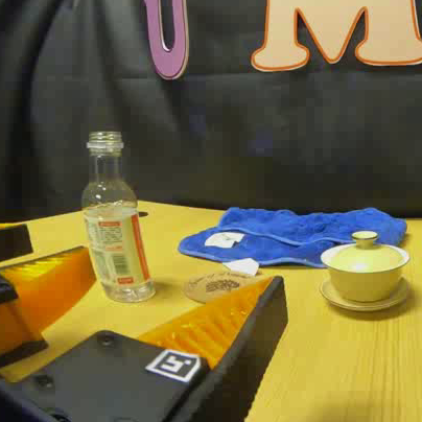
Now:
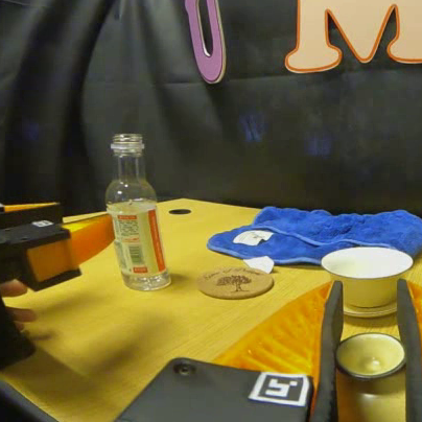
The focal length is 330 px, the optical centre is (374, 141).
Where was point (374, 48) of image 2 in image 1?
[342, 49]
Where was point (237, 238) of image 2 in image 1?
[209, 241]
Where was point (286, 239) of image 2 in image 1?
[261, 240]
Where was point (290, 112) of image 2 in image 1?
[252, 111]
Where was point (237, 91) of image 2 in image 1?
[195, 88]
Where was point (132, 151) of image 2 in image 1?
[110, 151]
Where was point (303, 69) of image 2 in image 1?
[269, 67]
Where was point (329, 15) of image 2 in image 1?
[298, 14]
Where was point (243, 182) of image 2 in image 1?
[200, 182]
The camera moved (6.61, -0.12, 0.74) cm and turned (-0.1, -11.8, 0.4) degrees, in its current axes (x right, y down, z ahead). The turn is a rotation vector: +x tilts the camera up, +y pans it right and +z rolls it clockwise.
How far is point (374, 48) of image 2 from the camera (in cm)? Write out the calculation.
Same point in image 1: (342, 49)
Lens distortion: too large to triangulate
Depth ≈ 64.9 cm
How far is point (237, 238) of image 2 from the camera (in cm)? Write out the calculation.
Same point in image 1: (209, 241)
Lens distortion: too large to triangulate
Depth ≈ 50.5 cm
